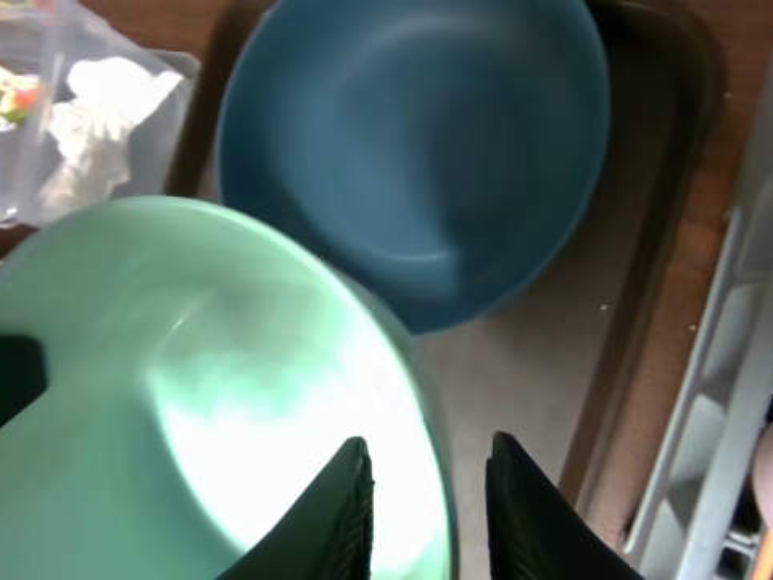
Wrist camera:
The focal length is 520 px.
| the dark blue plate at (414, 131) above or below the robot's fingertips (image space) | above |
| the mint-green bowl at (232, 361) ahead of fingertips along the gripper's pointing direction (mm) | 49 |
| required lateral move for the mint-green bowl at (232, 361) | left |
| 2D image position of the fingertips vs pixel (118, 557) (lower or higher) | higher |
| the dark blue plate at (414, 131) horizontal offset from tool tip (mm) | left 4 |
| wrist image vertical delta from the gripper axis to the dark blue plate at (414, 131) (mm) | up 29 |
